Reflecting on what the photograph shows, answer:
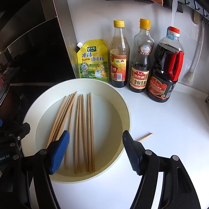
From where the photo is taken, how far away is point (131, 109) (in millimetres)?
317

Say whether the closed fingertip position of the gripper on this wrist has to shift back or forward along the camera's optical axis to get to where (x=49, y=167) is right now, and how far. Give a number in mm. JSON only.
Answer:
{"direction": "back", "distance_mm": 75}

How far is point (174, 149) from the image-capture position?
0.216 metres

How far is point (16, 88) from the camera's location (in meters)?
0.487

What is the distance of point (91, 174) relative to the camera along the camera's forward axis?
6.64 inches

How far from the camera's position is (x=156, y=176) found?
0.044m

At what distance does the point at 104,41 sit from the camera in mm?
312

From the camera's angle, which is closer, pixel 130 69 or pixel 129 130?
pixel 129 130

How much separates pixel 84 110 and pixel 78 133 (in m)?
0.074

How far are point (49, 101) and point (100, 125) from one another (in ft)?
0.642

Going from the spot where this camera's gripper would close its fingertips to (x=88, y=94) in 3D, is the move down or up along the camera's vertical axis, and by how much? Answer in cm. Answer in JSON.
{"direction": "up", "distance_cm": 7.6}

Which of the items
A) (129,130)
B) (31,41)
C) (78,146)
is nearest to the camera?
(129,130)

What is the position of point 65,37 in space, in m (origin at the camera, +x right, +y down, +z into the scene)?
(-0.124, -0.228, 0.254)

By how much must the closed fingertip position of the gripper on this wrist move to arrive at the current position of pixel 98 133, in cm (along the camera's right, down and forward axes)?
(-0.6, 3.3, 11.8)

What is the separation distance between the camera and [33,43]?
25.9 centimetres

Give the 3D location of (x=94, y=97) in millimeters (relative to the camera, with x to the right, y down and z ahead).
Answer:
(-30, -22, 321)

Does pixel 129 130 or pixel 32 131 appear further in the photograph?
pixel 32 131

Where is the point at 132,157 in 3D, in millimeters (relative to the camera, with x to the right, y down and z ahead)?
(26, 47, 76)

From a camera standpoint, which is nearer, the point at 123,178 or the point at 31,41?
the point at 123,178

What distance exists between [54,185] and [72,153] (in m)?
0.115

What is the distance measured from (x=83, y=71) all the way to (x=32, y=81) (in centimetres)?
33.7

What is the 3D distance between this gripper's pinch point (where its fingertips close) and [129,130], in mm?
85

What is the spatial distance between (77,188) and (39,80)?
1.687ft

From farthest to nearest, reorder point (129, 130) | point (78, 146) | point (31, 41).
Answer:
1. point (31, 41)
2. point (78, 146)
3. point (129, 130)

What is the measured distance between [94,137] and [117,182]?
5.25 inches

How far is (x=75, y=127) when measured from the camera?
259 mm

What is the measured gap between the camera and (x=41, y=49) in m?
0.285
